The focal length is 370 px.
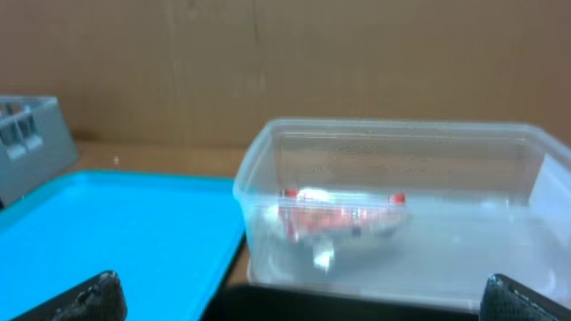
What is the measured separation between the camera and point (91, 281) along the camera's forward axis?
87mm

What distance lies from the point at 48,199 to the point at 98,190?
6.0 cm

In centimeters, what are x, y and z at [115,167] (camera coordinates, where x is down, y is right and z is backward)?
(1.1, -27.0, -60.6)

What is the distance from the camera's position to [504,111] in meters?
0.55

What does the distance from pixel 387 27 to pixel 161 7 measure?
34.7cm

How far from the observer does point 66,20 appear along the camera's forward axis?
24.58 inches

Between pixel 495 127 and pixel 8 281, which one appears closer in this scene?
pixel 8 281

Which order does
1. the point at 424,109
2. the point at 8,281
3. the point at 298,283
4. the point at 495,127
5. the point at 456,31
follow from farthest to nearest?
the point at 424,109 > the point at 456,31 > the point at 495,127 > the point at 8,281 > the point at 298,283

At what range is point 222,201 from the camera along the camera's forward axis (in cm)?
49.0

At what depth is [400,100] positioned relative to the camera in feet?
1.90

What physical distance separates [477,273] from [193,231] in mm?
295

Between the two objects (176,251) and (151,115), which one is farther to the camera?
(151,115)

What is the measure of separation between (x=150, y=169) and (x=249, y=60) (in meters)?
0.23

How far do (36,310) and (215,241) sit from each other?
0.35 metres

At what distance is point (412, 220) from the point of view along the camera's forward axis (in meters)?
0.28

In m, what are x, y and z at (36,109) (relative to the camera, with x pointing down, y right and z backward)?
(-0.075, -0.365, -0.558)

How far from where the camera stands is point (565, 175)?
34.0cm

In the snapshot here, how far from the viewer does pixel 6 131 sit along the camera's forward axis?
0.51 meters

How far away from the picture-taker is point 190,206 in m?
0.48

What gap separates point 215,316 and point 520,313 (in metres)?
0.25

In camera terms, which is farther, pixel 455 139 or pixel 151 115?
pixel 151 115

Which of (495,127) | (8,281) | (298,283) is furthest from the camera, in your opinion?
(495,127)

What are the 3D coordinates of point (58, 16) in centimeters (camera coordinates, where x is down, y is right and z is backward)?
(-23.8, -37.5, -62.4)
